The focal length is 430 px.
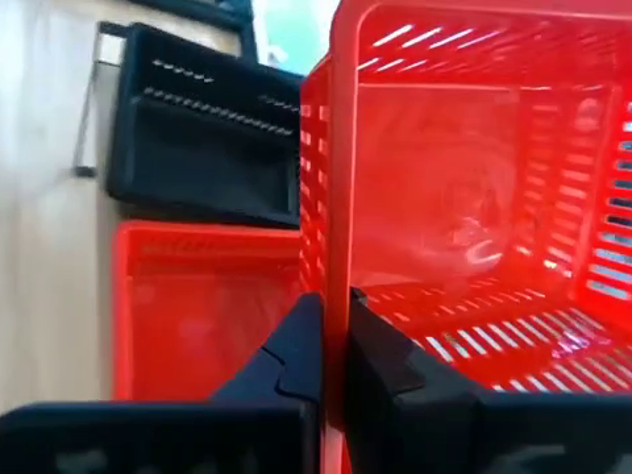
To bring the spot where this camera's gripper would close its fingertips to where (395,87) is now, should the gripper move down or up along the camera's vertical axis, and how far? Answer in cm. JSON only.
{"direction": "up", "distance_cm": 9.0}

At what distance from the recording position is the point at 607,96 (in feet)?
0.734

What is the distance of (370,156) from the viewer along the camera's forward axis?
0.209 meters

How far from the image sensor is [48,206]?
381 mm

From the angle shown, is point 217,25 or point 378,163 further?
point 217,25

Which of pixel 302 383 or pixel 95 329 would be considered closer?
pixel 302 383

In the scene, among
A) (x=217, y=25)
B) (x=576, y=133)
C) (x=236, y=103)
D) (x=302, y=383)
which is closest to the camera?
(x=302, y=383)

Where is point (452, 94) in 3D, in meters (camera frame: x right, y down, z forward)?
(0.067, -0.071, 0.215)

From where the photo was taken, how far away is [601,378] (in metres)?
0.191

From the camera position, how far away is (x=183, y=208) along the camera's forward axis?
30.8cm

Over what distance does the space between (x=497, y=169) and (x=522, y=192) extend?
2.0 cm

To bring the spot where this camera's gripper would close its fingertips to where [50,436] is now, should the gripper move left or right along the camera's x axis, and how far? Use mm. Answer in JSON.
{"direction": "left", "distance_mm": 24}

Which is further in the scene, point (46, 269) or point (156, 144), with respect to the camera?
point (46, 269)

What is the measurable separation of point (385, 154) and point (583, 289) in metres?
0.130

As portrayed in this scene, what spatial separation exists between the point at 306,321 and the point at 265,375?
2.3cm

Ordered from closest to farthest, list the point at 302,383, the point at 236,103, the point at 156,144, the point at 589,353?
the point at 302,383
the point at 589,353
the point at 156,144
the point at 236,103

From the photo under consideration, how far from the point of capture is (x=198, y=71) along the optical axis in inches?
12.87

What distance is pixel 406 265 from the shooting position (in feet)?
0.754

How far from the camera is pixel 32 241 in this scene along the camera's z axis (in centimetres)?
36.3

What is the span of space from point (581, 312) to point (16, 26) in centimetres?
55.4

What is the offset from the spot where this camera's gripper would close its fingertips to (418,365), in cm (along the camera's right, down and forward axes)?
(1.4, 0.2, -4.0)

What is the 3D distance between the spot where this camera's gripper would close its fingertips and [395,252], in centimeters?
12.4

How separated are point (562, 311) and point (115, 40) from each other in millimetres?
521

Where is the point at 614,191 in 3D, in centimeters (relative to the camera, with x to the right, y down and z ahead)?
(15.0, -2.3, 22.5)

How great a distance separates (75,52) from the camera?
450 mm

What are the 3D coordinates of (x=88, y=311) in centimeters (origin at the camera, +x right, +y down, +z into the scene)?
(-20.6, 6.7, 37.1)

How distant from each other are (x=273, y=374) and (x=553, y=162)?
0.224 meters
